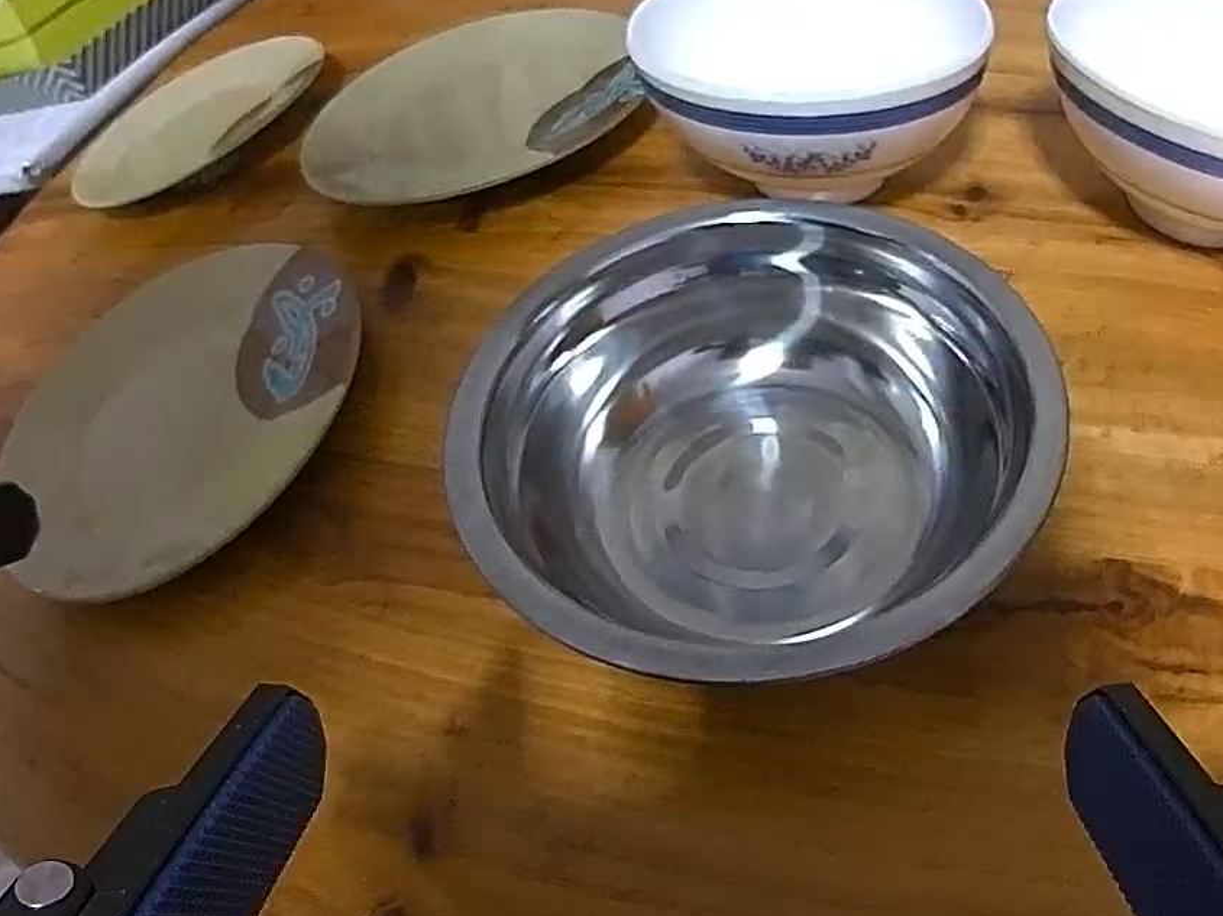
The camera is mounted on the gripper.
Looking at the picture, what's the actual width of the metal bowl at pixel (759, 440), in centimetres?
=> about 12.5 centimetres
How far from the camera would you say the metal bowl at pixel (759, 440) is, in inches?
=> about 8.5 inches
